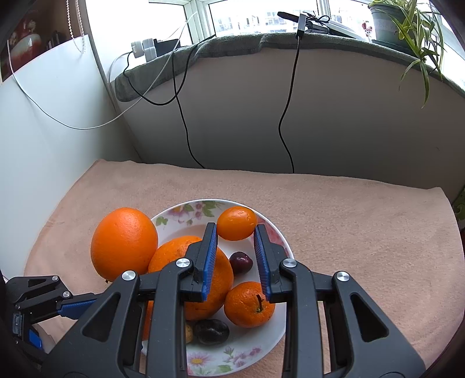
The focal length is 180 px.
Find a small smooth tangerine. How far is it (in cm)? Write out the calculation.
Position in the image: (237, 223)
Endpoints: (216, 223), (257, 223)
Apparent size = 257 - 216 = 41 px
Real size ≈ 2.8 cm
Distance from the camera = focal length * real size / apparent size = 180 * 2.8 / 41 = 12.3 cm
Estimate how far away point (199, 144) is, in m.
0.432
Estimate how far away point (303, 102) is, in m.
0.288
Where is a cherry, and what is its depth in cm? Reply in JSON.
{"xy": [241, 262], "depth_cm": 14.9}
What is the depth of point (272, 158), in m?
0.394
